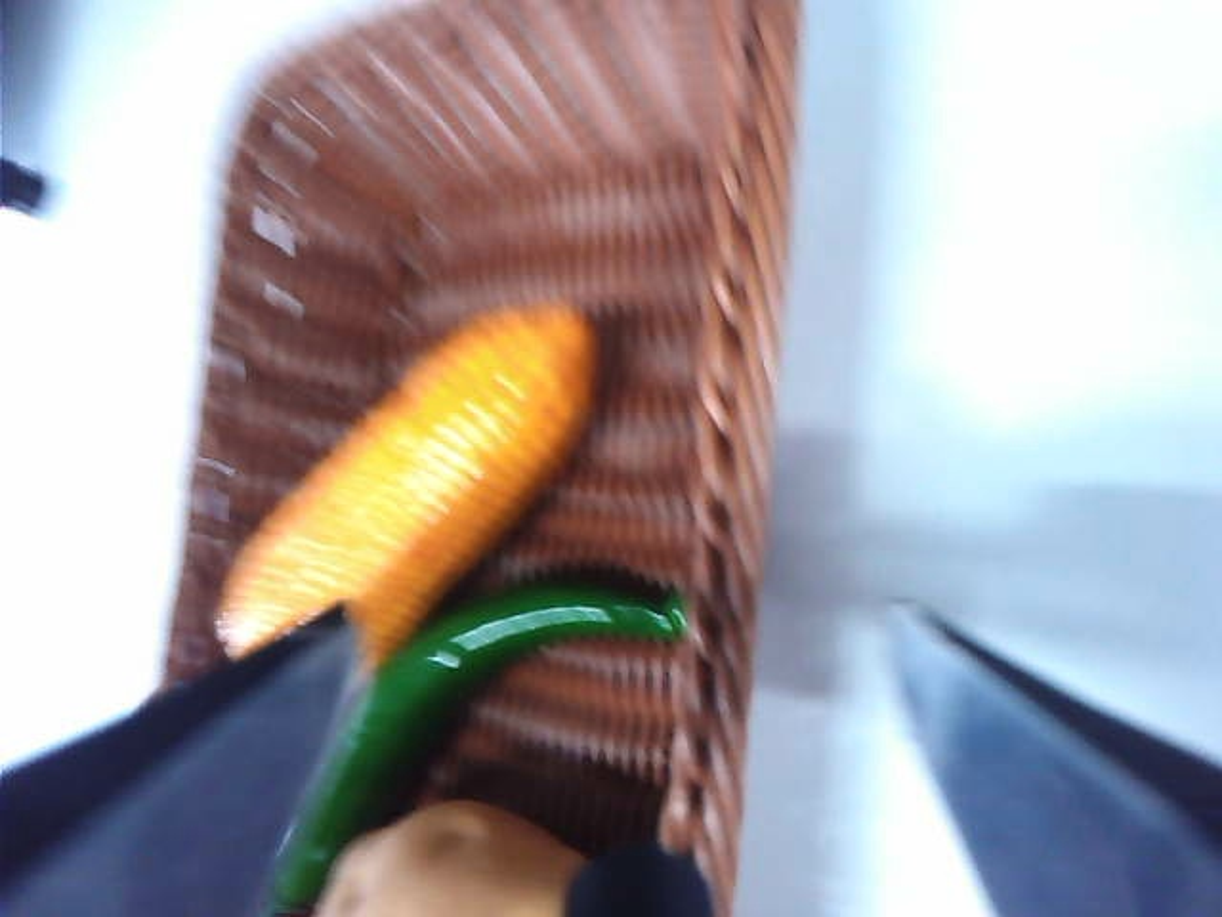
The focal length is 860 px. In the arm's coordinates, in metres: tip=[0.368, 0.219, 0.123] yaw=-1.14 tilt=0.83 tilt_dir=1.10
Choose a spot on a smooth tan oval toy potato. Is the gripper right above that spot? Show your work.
Smooth tan oval toy potato: at (447, 866)
Going straight down, the gripper lands at: (855, 645)
Gap right in the picture ≈ 0.028 m (as if seen from straight overhead; perspective puts the point's pixel left of the landing spot)
Gap up in the picture ≈ -0.021 m
Picture right, in the arm's axes = (cos(yaw), sin(yaw)) = (cos(-1.14), sin(-1.14)) = (0.418, -0.909)
Picture up, in the arm's axes = (-sin(yaw), cos(yaw)) = (0.909, 0.418)
Move = gap right · picture right + gap up · picture up = 0.028 · (0.418, -0.909) + (-0.021) · (0.909, 0.418) = (-0.007, -0.034) m
Target = tip + move = (0.368, 0.219) + (-0.007, -0.034) = (0.361, 0.185) m
Length of the move = √((-0.007)² + (-0.034)²) = 0.035 m
Lined up (within 0.02 m)? 0.035 ≥ 0.02, so no
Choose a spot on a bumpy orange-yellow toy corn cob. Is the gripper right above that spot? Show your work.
Bumpy orange-yellow toy corn cob: at (411, 476)
Going straight down, the gripper lands at: (855, 645)
Gap right in the picture ≈ -0.096 m
Gap up in the picture ≈ 0.042 m
Picture right, in the arm's axes = (cos(yaw), sin(yaw)) = (cos(-1.14), sin(-1.14)) = (0.418, -0.909)
Picture up, in the arm's axes = (-sin(yaw), cos(yaw)) = (0.909, 0.418)
Move = gap right · picture right + gap up · picture up = -0.096 · (0.418, -0.909) + 0.042 · (0.909, 0.418) = (-0.002, 0.105) m
Target = tip + move = (0.368, 0.219) + (-0.002, 0.105) = (0.366, 0.324) m
Length of the move = √((-0.002)² + 0.105²) = 0.105 m
Lined up (within 0.02 m)? 0.105 ≥ 0.02, so no
